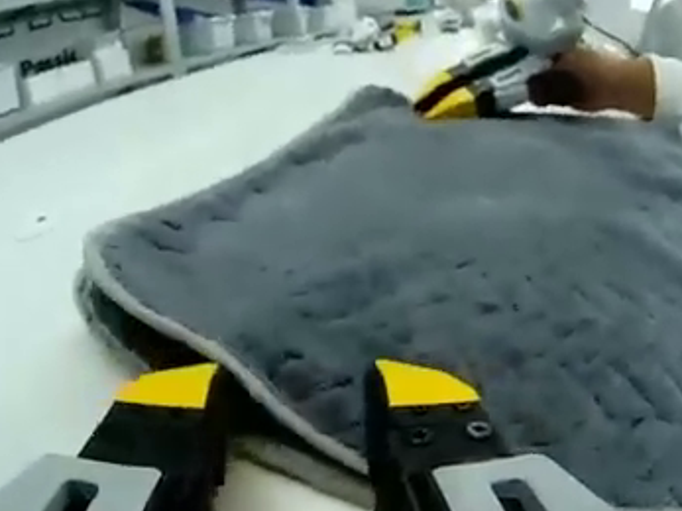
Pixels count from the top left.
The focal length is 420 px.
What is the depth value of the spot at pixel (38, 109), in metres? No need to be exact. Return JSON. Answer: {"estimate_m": 1.59}
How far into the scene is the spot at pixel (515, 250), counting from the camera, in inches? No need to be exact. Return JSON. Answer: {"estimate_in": 7}
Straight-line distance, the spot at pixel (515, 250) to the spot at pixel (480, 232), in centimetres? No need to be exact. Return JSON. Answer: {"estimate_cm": 2}
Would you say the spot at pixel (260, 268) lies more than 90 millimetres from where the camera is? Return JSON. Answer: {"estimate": true}
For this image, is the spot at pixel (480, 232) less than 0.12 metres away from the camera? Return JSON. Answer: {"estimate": false}
